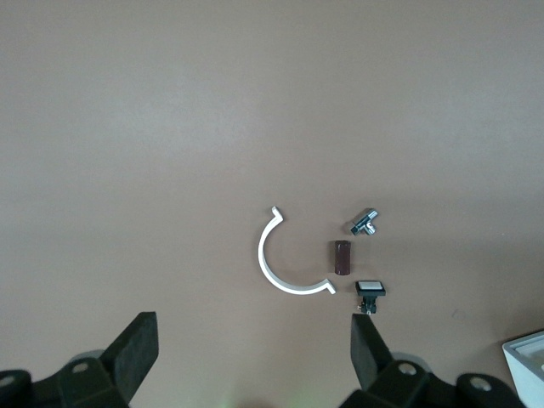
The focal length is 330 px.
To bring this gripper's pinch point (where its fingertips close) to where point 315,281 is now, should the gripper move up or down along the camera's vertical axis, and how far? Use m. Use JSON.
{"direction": "down", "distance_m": 0.083}

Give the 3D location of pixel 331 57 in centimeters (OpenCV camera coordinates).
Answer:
(9.9, -26.4, 57.6)

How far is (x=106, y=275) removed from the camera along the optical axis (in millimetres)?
663

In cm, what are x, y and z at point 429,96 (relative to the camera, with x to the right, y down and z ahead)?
(27.4, -19.7, 57.9)

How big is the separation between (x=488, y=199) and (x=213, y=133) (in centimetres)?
52.2

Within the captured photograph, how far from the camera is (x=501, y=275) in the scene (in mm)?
626

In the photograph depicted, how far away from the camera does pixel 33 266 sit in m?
0.667

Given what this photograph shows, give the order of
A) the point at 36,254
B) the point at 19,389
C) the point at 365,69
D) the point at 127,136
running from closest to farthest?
the point at 19,389
the point at 365,69
the point at 127,136
the point at 36,254

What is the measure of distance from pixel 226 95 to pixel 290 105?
4.60 inches

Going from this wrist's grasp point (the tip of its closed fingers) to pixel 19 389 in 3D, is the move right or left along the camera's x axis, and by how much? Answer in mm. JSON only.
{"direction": "left", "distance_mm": 65}

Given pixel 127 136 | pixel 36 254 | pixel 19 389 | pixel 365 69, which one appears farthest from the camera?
pixel 36 254

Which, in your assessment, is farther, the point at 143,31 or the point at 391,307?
the point at 391,307

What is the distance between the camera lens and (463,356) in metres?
0.655

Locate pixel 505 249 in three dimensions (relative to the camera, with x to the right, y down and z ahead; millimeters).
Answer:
(436, 79, 617)

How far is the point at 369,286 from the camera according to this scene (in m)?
0.619

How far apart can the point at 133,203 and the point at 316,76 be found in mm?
419

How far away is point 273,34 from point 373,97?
20.9cm

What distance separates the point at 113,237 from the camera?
2.130ft

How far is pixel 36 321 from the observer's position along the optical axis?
2.254 feet

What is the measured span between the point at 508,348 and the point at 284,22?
0.732 m

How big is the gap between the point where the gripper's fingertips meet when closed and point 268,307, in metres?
0.512

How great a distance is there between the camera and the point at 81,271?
0.664m

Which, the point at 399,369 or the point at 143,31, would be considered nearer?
the point at 399,369

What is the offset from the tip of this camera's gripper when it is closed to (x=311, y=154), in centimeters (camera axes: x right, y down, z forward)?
(7.8, -16.0, 44.1)

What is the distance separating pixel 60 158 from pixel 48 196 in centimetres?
8.1

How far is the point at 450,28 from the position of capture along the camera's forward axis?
0.560 m

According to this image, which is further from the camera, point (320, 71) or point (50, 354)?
point (50, 354)
